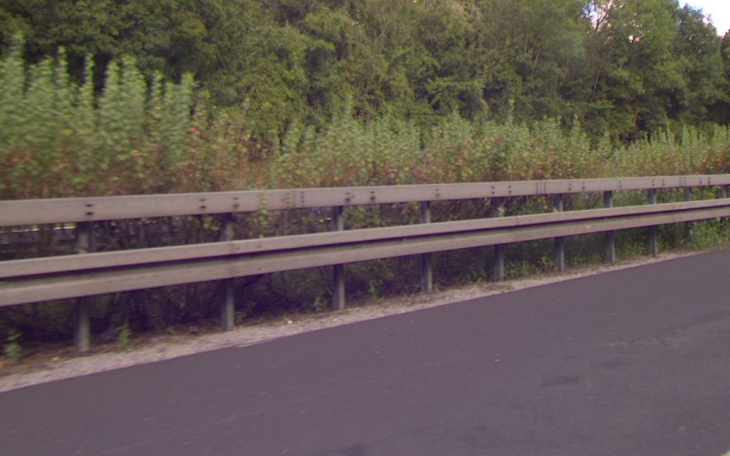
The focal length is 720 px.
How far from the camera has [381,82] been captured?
34978 millimetres

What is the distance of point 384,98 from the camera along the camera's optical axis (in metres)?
35.6

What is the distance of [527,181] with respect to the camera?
30.6 ft

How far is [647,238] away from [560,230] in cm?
339

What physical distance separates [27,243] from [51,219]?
128cm

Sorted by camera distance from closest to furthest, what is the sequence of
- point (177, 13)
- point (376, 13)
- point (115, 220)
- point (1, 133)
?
point (1, 133) < point (115, 220) < point (177, 13) < point (376, 13)

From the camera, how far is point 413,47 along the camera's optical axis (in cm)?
3837

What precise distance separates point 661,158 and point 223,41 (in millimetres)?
21428

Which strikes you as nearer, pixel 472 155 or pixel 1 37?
pixel 472 155

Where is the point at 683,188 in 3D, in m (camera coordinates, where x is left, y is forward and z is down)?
(-5.55, 12.64, -0.68)

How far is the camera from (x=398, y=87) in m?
35.4

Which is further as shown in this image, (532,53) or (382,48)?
(532,53)

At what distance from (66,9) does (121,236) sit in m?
20.6

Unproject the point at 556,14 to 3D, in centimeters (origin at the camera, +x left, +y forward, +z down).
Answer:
(-1118, 4123, -1203)

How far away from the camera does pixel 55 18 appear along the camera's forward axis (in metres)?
24.1

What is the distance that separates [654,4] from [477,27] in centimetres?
1235

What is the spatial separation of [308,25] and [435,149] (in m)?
26.4

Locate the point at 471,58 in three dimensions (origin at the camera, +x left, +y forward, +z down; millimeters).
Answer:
(-5728, 38202, -8790)

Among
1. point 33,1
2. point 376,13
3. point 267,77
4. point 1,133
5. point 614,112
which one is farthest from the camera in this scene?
point 614,112

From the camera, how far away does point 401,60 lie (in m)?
37.4

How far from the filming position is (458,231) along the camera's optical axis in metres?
8.26

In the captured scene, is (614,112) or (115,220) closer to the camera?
(115,220)

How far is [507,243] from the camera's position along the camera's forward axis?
30.6ft
